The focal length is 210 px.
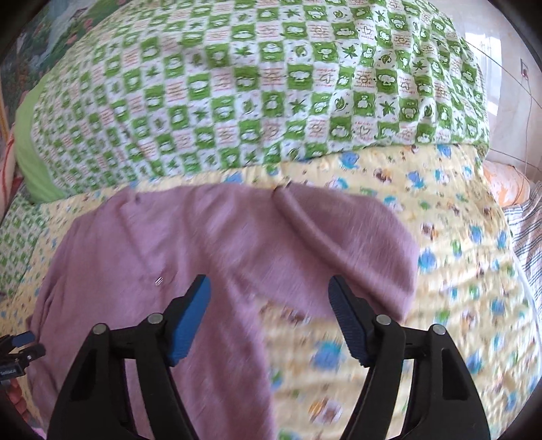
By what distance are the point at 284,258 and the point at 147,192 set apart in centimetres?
27.5

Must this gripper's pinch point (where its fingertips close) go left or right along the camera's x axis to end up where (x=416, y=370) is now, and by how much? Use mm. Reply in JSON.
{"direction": "right", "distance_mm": 56}

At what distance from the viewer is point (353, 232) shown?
211 mm

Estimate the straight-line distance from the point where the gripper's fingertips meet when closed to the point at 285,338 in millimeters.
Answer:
102

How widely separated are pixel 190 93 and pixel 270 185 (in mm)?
199

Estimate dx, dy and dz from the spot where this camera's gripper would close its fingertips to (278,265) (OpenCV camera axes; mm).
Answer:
(8, 7, 95)

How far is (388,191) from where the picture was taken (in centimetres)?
27.9

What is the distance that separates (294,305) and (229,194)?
0.183m

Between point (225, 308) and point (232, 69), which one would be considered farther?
point (232, 69)

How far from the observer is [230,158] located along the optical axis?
35.2 centimetres

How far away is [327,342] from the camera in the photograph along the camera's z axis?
0.594ft

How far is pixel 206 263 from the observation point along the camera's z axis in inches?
9.40

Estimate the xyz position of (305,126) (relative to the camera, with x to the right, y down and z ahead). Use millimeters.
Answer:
(56, -154, 300)

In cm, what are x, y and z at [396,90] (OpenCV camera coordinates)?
(19.2, -20.4, 22.9)

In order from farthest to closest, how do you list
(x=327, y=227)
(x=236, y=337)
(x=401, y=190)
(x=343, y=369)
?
(x=401, y=190) > (x=327, y=227) > (x=236, y=337) > (x=343, y=369)

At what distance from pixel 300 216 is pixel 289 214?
0.016 meters

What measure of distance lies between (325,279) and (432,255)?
15.4cm

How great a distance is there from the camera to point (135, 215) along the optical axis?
0.294m

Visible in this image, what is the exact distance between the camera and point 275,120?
29.5 cm

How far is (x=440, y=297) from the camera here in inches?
7.09

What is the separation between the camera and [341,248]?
0.204 meters

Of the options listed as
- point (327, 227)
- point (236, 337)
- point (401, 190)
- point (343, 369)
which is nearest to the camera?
point (343, 369)

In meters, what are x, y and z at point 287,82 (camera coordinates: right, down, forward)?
(0.025, -0.205, 0.253)

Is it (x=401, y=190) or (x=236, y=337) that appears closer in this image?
(x=236, y=337)

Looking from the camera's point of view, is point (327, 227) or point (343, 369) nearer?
point (343, 369)

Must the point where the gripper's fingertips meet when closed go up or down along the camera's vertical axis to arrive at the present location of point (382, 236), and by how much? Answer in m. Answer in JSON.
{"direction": "up", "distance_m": 0.024}

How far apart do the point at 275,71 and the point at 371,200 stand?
0.723 ft
